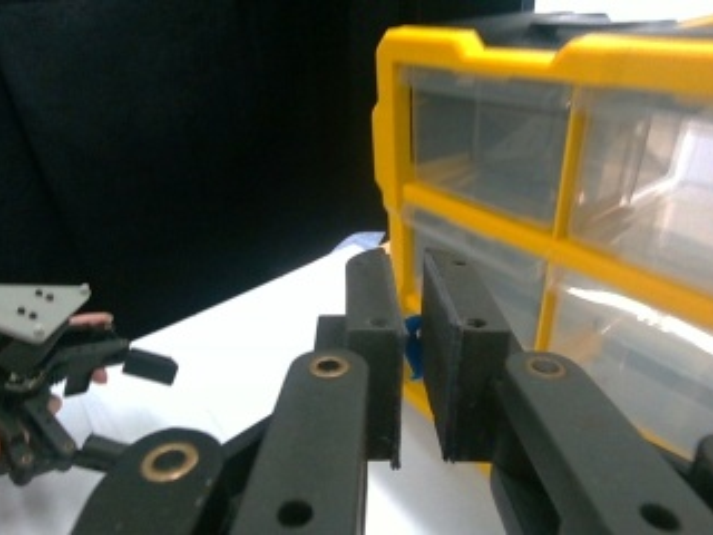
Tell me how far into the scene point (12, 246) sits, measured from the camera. ~103.8cm
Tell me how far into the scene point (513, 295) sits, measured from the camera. ~30.3cm
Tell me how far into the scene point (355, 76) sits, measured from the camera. ~137.2cm
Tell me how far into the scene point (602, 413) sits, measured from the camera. ~6.1cm
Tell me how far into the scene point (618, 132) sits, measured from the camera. ~22.1cm
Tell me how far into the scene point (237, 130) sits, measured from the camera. ~122.4cm
